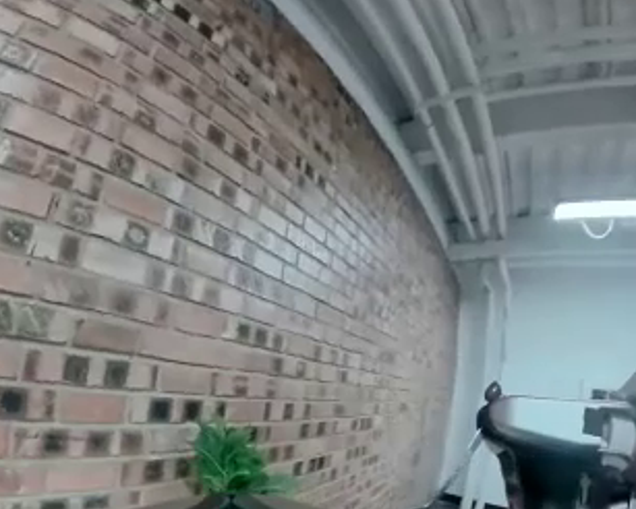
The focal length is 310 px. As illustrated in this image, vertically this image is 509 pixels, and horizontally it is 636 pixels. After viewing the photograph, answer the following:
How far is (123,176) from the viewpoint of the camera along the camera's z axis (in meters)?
0.485

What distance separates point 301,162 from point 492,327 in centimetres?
289.7

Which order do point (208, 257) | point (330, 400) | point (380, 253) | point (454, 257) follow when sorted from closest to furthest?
point (208, 257) < point (330, 400) < point (380, 253) < point (454, 257)

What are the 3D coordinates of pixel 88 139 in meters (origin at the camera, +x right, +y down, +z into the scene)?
(-0.358, -0.217, 0.439)

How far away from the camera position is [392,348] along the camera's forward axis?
150.6 cm

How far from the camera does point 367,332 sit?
1254 millimetres

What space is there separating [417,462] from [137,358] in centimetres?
222.2

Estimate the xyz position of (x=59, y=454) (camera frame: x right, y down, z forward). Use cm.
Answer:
(-37.4, 28.1, 28.9)

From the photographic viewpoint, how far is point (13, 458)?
23.1 cm

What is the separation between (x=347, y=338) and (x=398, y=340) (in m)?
0.601

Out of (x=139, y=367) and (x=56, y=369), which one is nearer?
(x=56, y=369)

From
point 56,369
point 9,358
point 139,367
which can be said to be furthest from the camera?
point 139,367

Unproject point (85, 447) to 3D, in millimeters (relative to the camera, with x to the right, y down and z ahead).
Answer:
(-350, 287, 327)

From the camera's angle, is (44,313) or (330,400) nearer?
(44,313)

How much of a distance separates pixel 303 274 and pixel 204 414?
19.20 inches

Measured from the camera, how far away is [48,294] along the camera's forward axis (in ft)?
1.120

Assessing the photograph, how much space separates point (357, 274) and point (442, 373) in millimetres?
1861

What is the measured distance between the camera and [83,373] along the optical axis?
0.359 m

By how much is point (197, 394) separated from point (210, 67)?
762 millimetres

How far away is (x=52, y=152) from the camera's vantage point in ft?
1.260

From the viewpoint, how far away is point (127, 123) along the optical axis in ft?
1.667

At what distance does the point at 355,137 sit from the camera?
1400 mm

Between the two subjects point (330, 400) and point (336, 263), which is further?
point (336, 263)
